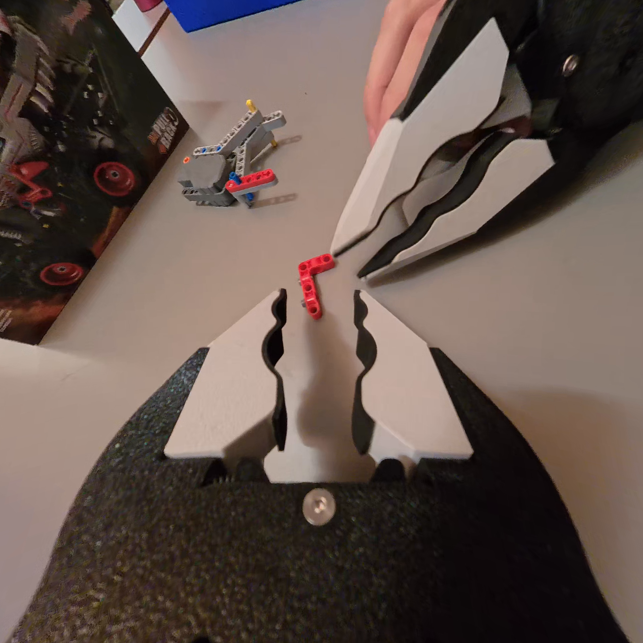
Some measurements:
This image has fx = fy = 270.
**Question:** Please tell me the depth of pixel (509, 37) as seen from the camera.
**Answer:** 97 millimeters, roughly.

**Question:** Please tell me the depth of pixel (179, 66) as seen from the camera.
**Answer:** 347 millimeters, roughly.

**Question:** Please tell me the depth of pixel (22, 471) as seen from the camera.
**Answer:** 192 millimeters, roughly.

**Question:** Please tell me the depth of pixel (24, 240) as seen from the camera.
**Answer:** 208 millimeters, roughly.

